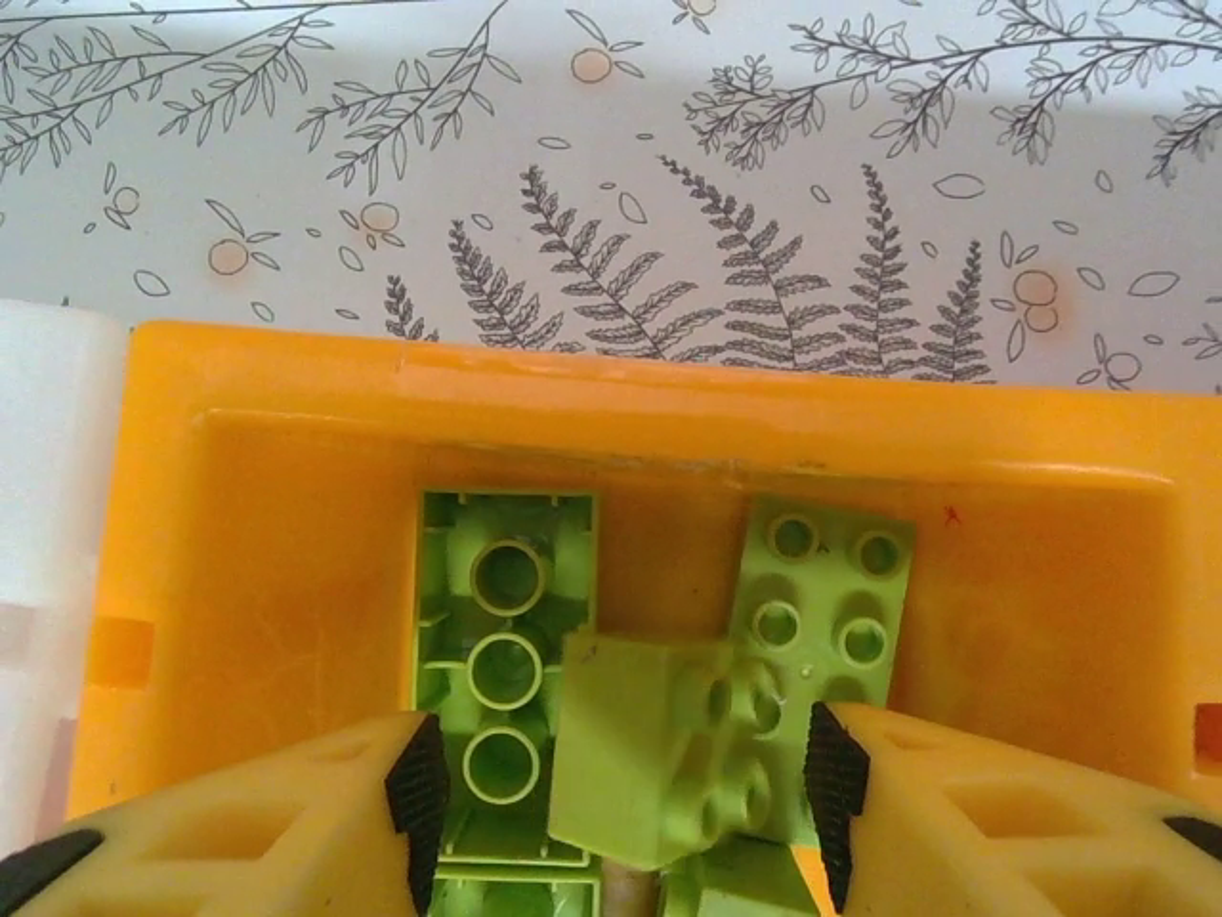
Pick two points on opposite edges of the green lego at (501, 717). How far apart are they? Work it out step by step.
Actual span ≈ 6.2 cm
Opposite edges: (498, 863), (506, 494)
Span in pixels = √((506 − 498)² + (863 − 494)²) = 369 px
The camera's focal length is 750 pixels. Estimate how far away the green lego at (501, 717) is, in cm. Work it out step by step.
Distance = focal length × actual span / span in pixels = 750 × 6.2 / 369 = 12.6 cm
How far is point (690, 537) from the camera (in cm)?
15.0
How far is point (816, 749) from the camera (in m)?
0.090
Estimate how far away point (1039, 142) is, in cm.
15.7
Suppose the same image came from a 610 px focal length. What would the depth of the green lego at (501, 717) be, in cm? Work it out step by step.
Distance = focal length × actual span / span in pixels = 610 × 6.2 / 369 = 10.2 cm
